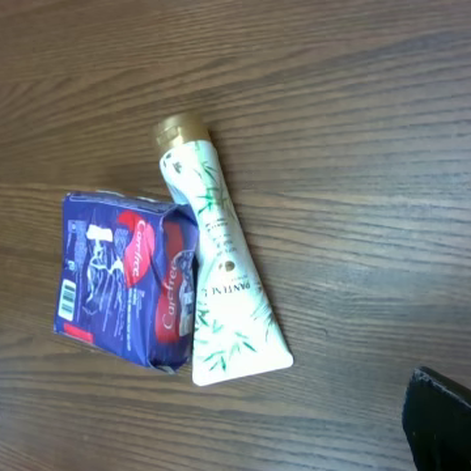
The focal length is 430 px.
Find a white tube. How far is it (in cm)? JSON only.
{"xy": [240, 351], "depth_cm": 31.7}
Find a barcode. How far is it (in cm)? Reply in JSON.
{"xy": [67, 287], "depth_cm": 36.0}
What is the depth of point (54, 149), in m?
0.461
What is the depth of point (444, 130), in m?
0.296
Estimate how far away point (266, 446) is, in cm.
33.1
